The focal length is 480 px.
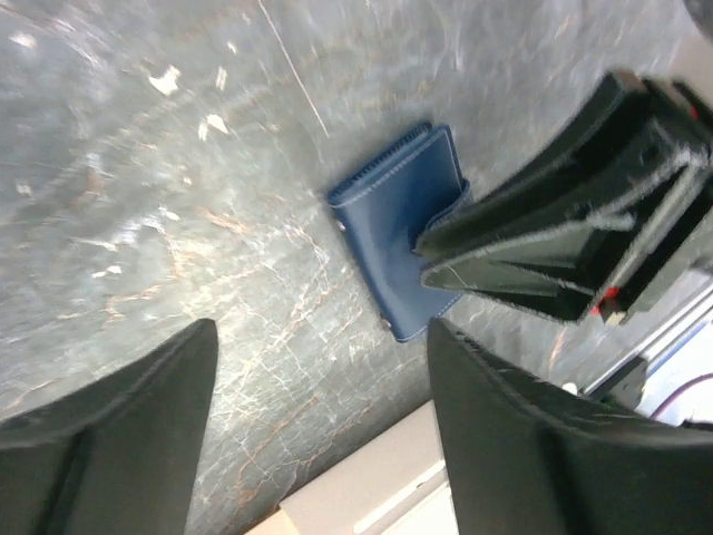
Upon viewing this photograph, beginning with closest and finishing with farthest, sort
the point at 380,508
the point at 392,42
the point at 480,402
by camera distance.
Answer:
the point at 480,402 → the point at 392,42 → the point at 380,508

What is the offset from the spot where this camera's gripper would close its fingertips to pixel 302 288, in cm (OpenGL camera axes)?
(-1.7, 0.8, -9.7)

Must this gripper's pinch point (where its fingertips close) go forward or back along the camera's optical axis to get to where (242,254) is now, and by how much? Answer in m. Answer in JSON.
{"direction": "forward", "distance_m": 0.070}

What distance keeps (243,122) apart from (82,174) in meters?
0.07

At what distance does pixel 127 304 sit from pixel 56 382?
0.135ft

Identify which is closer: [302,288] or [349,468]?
[302,288]

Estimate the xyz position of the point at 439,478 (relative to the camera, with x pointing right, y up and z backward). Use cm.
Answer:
(4.8, -12.4, -28.5)

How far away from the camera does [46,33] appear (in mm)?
152

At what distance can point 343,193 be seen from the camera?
23.2 cm

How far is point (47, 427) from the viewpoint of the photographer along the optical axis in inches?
2.66

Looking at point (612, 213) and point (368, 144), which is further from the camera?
point (368, 144)

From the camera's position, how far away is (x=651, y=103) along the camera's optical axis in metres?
0.21

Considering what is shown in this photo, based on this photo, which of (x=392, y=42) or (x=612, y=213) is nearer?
(x=612, y=213)

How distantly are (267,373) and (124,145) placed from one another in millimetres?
131

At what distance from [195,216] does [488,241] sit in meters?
0.13

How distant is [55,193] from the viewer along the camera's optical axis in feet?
0.54

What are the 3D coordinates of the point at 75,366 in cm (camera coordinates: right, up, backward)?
(-11.4, -4.0, -18.7)

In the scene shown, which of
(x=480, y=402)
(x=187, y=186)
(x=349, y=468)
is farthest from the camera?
(x=349, y=468)

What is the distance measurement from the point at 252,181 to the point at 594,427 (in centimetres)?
17.4

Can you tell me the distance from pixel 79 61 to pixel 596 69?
0.33 m

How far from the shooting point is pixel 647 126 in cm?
18.8

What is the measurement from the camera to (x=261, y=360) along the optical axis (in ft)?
0.80

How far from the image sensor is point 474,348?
0.12m

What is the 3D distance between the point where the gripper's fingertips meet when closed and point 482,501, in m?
0.07

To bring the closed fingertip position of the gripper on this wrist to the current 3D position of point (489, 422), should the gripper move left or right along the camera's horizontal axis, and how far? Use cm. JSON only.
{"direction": "right", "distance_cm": 3.8}

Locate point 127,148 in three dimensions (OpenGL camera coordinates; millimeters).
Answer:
(-87, 45, -177)

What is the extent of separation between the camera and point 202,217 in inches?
7.98
